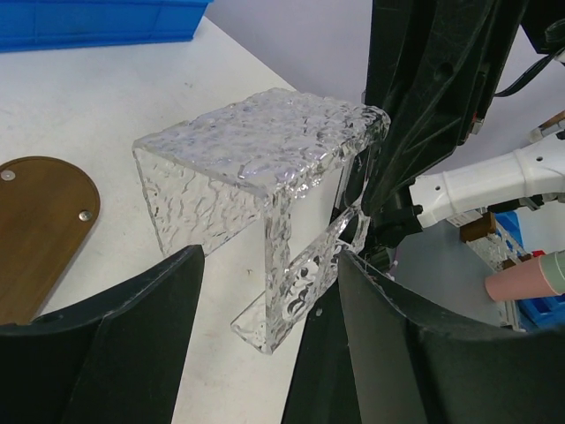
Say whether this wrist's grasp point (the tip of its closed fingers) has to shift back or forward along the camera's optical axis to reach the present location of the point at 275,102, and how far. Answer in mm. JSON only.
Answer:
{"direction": "forward", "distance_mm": 42}

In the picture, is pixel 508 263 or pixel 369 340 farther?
pixel 508 263

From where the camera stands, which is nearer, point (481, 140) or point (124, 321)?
point (124, 321)

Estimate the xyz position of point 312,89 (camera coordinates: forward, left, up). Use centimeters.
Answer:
(74.2, -6.9, 27.0)

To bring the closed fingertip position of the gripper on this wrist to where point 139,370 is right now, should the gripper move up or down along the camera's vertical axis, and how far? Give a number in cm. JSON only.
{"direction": "down", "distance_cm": 2.2}

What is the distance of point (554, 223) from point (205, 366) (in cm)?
237.2

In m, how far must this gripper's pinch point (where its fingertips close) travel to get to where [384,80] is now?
0.11

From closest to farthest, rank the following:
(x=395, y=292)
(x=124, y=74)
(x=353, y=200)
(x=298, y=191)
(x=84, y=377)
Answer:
(x=84, y=377)
(x=395, y=292)
(x=298, y=191)
(x=353, y=200)
(x=124, y=74)

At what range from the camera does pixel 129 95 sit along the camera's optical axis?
0.48 m

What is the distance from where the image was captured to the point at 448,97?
0.19 meters

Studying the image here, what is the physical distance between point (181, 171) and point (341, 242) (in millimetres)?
92

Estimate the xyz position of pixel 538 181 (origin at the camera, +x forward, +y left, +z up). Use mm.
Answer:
(425, -319, 43)

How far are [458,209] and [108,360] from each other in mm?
495

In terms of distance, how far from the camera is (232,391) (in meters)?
0.40

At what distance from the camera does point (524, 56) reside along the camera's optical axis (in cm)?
59.5

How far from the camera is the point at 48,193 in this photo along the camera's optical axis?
1.138 feet

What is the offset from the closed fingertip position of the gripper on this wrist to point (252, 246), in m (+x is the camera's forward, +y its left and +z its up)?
(0.344, 0.036, -0.027)

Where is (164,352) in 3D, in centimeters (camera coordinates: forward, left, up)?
(10.4, 3.5, -4.1)

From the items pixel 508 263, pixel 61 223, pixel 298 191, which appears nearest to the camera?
pixel 298 191

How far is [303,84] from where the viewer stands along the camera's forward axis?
2.423ft

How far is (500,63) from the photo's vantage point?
18.3 cm

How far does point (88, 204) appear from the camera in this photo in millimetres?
365

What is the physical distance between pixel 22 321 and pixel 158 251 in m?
0.15

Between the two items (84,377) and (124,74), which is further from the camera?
(124,74)

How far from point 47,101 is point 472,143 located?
2.561 feet

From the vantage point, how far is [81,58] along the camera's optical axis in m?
0.46

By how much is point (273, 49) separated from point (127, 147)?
395 mm
